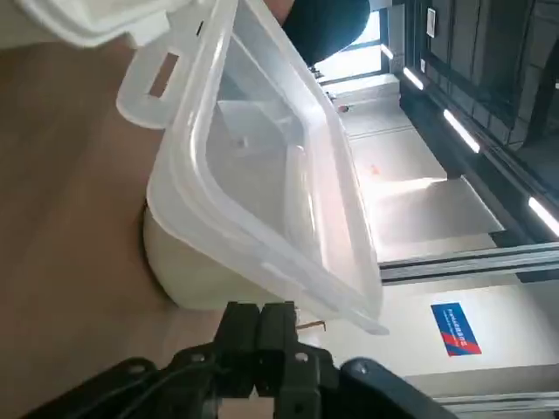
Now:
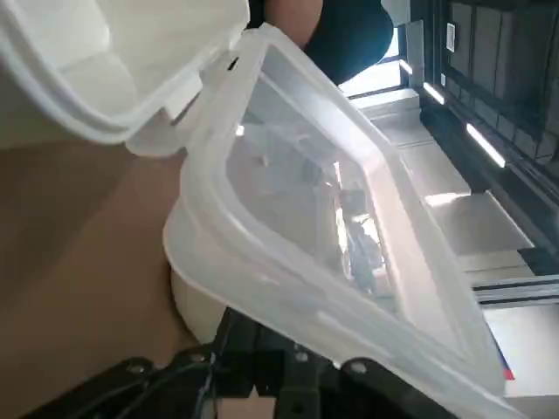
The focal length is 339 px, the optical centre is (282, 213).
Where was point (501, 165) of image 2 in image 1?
[476, 150]
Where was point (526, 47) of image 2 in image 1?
[502, 35]
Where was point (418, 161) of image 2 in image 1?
[397, 147]
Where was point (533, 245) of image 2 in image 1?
[503, 228]
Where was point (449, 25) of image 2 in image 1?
[429, 10]
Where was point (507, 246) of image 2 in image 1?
[478, 229]
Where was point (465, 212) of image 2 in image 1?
[441, 197]
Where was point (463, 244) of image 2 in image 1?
[438, 227]
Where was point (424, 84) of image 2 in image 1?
[404, 69]
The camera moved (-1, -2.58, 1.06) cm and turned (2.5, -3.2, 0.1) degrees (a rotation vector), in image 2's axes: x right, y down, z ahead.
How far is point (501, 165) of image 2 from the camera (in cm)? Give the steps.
Match in image 1: (476, 150)
Lens distortion: small
Corrected for the turn = (476, 150) rotated by (-2.5, 3.2, -0.1) degrees = (500, 163)
Shift in y = 163 − 165 = -2 px, too small to triangulate
Depth by eye ≈ 403.1 cm
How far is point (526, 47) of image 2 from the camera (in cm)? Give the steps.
Match in image 1: (502, 35)
Lens distortion: small
Corrected for the turn = (502, 35) rotated by (-2.5, 3.2, -0.1) degrees = (524, 47)
Shift in x = 524 − 526 = -2 px, too small to triangulate
Depth by eye ≈ 416.3 cm
